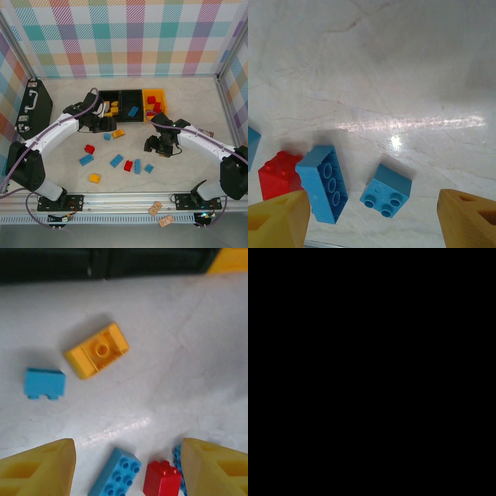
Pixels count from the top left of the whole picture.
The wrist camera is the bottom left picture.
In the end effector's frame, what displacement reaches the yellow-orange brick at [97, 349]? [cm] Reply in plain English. The displacement from the fingertips to the yellow-orange brick at [97, 349] in the end-effector frame is 2.8 cm left, 0.6 cm up and 11.7 cm forward.
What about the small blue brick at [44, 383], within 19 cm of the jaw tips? Yes
